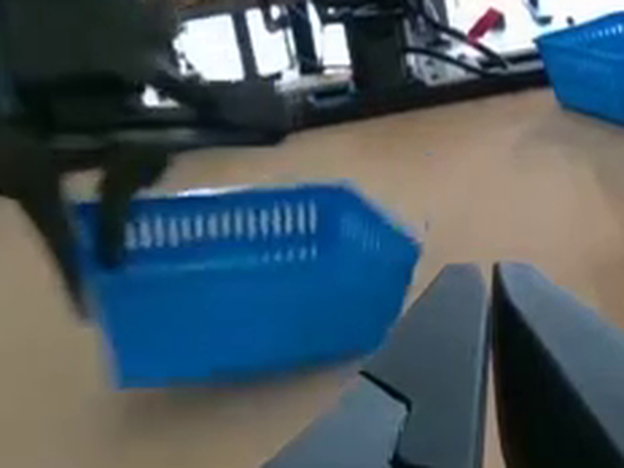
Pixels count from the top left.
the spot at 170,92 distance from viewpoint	385 mm.
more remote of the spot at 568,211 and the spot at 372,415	The spot at 568,211.
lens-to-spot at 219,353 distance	428 mm.
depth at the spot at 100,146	383 mm.
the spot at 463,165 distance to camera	629 mm.
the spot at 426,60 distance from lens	788 mm.
